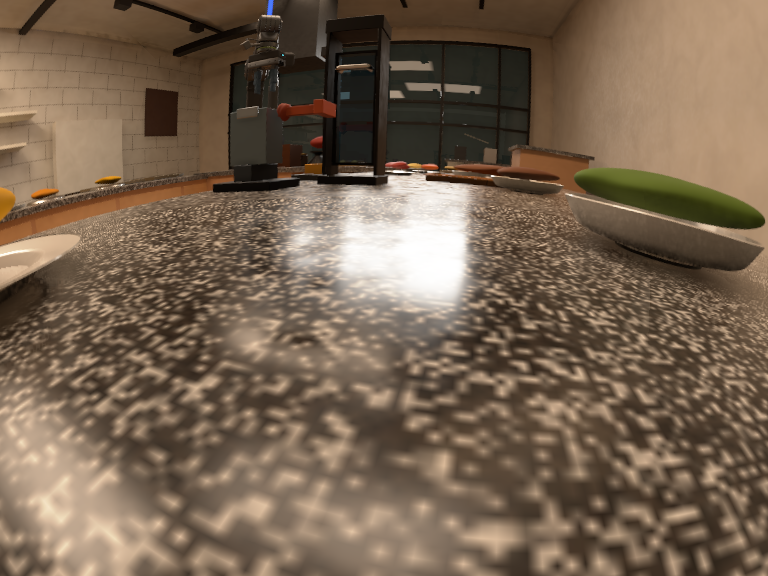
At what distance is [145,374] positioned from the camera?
0.094 metres

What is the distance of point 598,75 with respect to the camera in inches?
122.63

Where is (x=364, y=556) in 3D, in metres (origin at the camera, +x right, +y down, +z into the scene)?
(-0.004, 0.050, 0.049)

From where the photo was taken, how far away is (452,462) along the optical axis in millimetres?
73

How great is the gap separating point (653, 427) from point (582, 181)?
364 mm

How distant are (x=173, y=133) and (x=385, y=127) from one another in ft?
25.561

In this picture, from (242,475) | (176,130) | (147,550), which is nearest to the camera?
(147,550)

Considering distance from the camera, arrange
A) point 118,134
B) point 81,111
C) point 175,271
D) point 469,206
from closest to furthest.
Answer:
1. point 175,271
2. point 469,206
3. point 81,111
4. point 118,134

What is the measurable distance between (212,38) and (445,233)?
703.8 cm

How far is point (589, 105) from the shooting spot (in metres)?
3.561

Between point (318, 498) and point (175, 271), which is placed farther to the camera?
point (175, 271)

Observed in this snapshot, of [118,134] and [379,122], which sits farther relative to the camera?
[118,134]

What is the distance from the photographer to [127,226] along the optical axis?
1.228ft

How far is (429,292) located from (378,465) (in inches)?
4.52

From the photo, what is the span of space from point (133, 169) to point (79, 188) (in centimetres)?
151.1

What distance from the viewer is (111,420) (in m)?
0.071

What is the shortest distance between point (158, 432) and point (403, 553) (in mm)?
69

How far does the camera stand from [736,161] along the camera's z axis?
3.714 ft

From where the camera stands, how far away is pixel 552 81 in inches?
203.54

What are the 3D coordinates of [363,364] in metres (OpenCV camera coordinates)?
(-0.007, 0.026, 0.112)

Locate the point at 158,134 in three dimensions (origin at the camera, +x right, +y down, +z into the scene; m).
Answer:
(-5.001, -3.405, 5.806)

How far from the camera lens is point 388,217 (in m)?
0.407
